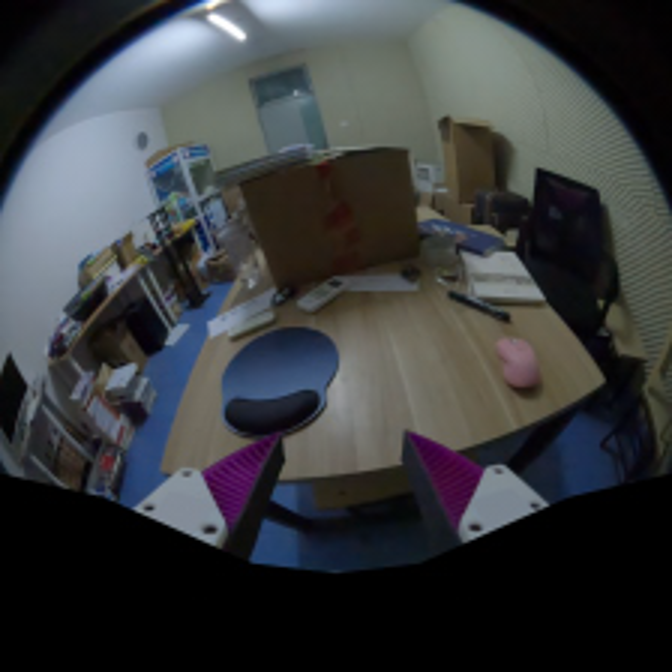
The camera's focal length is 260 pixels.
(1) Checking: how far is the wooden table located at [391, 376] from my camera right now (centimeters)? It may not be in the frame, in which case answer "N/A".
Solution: About 40.5 centimeters.
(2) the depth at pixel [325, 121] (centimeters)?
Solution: About 272.8 centimeters.
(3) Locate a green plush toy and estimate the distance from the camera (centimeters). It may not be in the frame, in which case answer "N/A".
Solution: N/A
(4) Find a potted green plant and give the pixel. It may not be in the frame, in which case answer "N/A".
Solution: N/A
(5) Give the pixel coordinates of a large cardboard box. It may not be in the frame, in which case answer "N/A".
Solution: [325, 211]
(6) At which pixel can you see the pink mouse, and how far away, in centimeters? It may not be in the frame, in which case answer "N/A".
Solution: [520, 361], 31.9 centimeters
